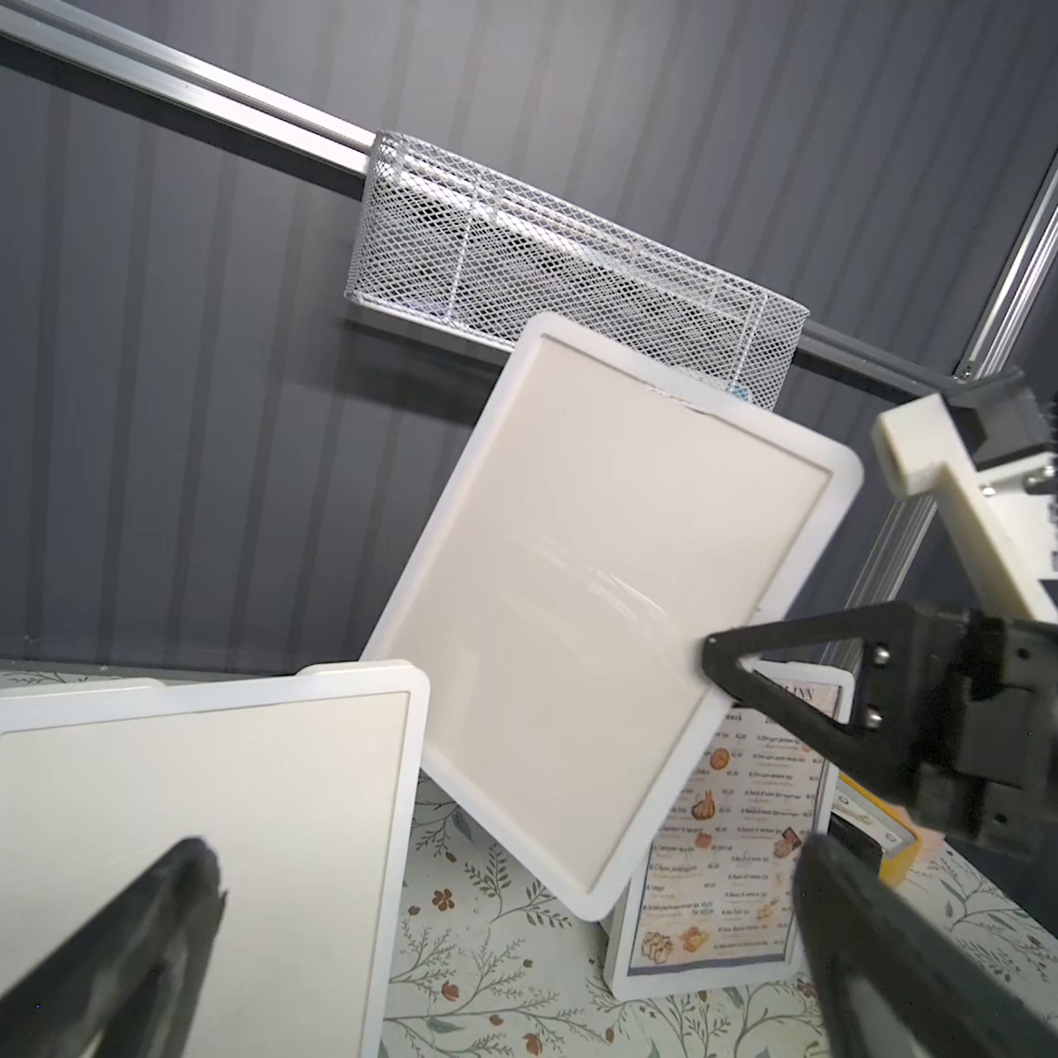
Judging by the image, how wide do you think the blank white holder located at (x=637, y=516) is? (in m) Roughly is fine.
roughly 0.17 m

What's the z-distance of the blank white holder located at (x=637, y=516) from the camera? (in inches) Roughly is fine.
roughly 12 in

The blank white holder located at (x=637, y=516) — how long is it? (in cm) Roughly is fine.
roughly 24 cm

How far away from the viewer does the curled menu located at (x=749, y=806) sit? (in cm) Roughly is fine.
roughly 42 cm

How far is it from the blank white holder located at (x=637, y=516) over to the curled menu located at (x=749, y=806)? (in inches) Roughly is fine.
roughly 10 in

